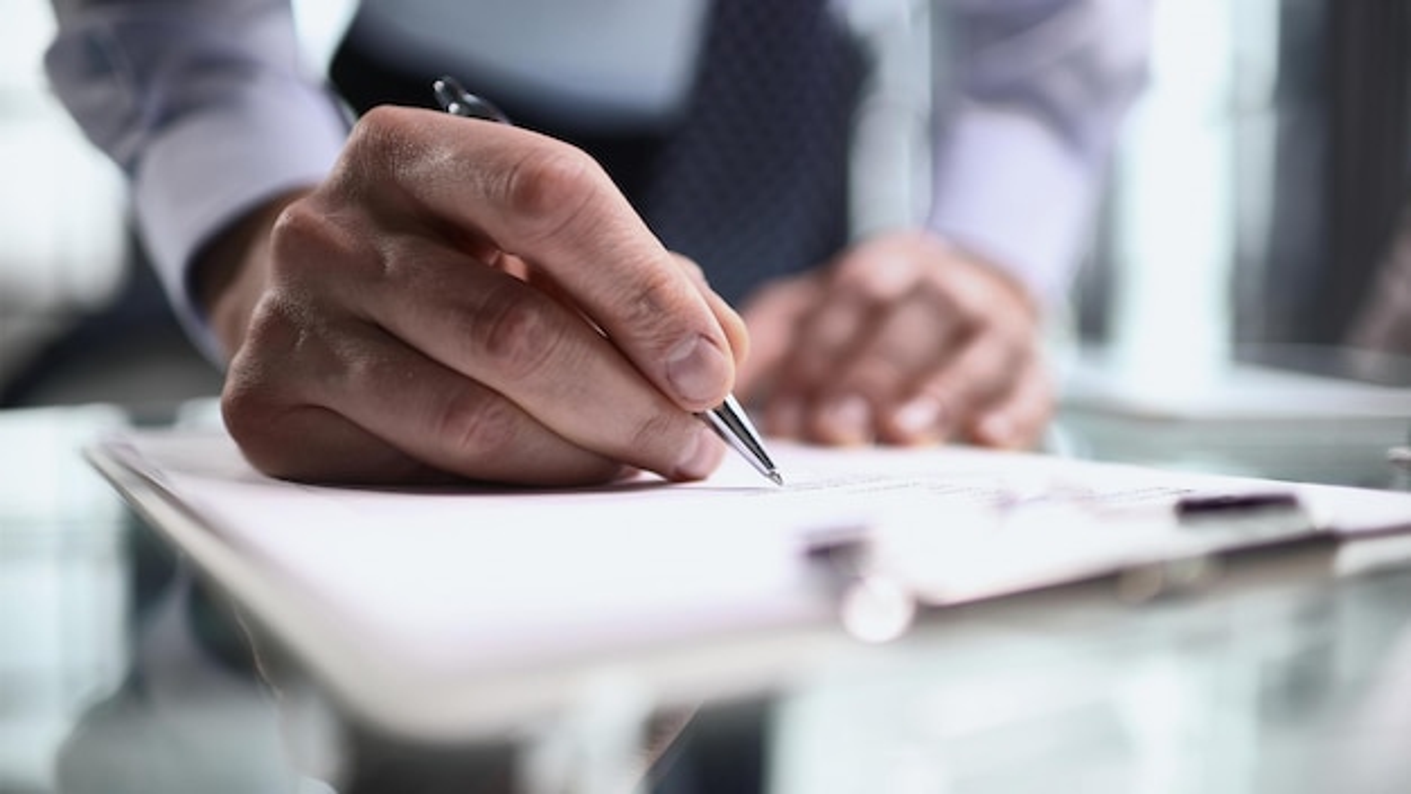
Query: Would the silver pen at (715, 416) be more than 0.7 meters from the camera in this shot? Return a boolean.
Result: false
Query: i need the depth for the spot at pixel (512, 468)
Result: 0.407 meters
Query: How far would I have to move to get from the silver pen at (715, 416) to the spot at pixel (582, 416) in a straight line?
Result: 0.032 meters
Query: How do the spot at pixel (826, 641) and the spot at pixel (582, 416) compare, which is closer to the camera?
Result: the spot at pixel (826, 641)
